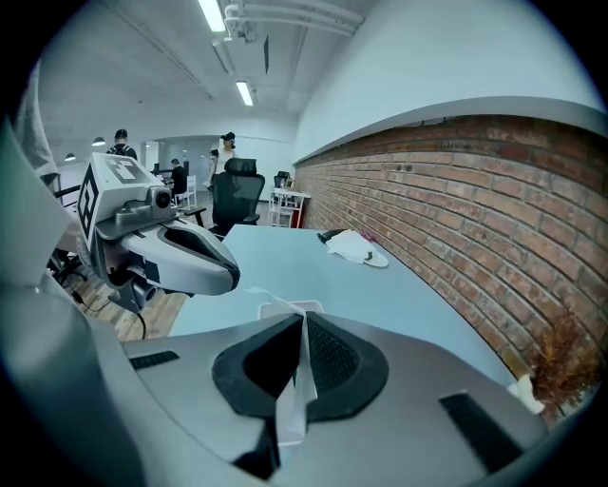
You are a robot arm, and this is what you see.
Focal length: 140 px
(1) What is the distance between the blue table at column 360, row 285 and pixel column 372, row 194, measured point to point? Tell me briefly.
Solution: approx 0.677 metres
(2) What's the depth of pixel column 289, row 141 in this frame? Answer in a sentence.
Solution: It's 3.863 metres away.
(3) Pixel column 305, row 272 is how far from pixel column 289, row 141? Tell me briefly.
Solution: Approximately 4.707 metres.
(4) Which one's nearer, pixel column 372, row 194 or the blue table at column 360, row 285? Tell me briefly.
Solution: the blue table at column 360, row 285
